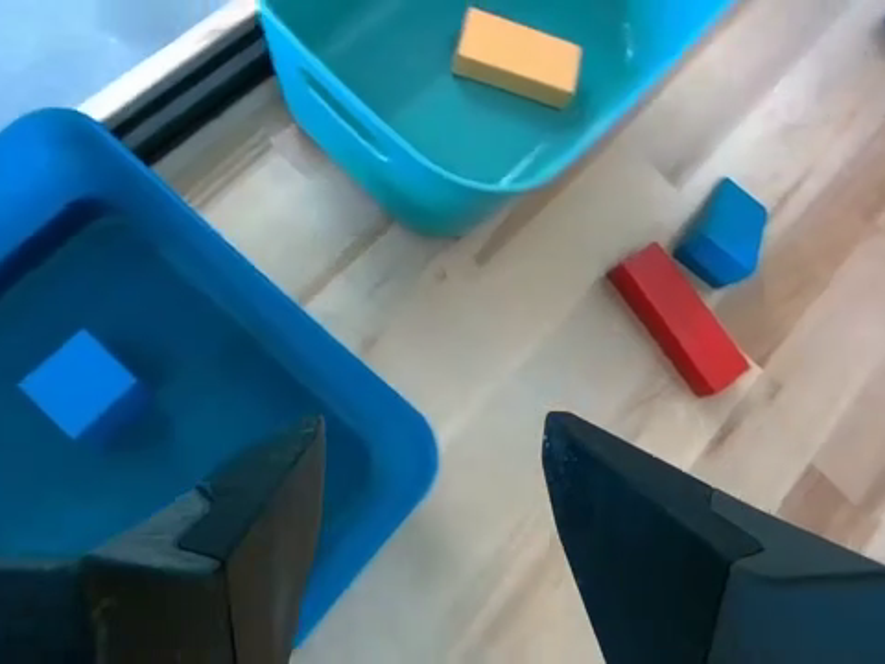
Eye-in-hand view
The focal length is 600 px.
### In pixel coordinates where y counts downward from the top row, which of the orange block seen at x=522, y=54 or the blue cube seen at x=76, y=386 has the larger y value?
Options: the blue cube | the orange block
the blue cube

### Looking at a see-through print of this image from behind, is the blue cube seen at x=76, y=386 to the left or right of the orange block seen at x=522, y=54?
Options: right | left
right

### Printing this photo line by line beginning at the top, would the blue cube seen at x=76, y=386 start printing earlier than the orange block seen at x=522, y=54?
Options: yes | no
no

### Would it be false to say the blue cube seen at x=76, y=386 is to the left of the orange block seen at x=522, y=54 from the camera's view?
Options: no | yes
no

